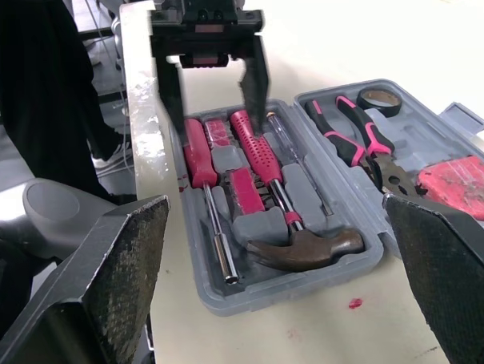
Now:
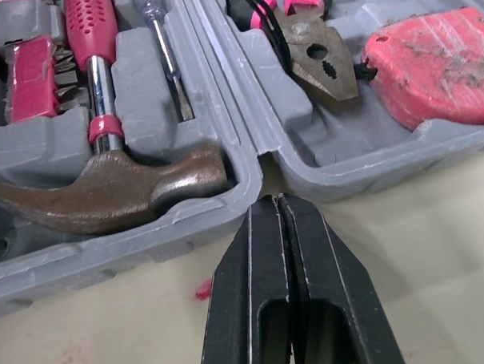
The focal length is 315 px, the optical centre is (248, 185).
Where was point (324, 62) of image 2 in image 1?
[399, 186]
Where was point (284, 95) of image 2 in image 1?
[382, 203]
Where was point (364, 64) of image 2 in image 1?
[418, 186]
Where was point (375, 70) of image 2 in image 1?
[426, 190]
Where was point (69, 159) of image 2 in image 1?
[279, 233]
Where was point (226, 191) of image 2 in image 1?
[365, 250]
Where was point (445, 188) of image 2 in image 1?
hidden
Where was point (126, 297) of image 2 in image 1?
[317, 305]
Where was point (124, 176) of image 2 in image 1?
[314, 242]
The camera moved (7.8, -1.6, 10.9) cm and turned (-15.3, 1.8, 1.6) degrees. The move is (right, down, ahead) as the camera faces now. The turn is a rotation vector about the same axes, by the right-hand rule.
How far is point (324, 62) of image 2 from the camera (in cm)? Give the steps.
Match in image 1: (399, 186)
Lens distortion: small
Without the rotation = (399, 186) rotated by (15.3, -1.8, -1.6) degrees = (391, 96)
Shift in x = 391 - 324 = 67 px
Pixels from centre = 391 - 248 = 143 px
Depth = (focal length · move right - pixels from centre · move ahead) / shift = (315 · 7.8 - 143 · 10.9) / 67 = (2457 - 1558.7) / 67 = 898.3 / 67 = 13.4 cm
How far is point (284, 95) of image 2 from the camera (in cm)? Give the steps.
Match in image 1: (382, 203)
Lens distortion: small
Without the rotation = (382, 203) rotated by (15.3, -1.8, -1.6) degrees = (373, 114)
Shift in x = 373 - 284 = 89 px
Pixels from centre = 373 - 248 = 125 px
Depth = (focal length · move right - pixels from centre · move ahead) / shift = (315 · 7.8 - 125 · 10.9) / 89 = (2457 - 1362.5) / 89 = 1094.5 / 89 = 12.3 cm
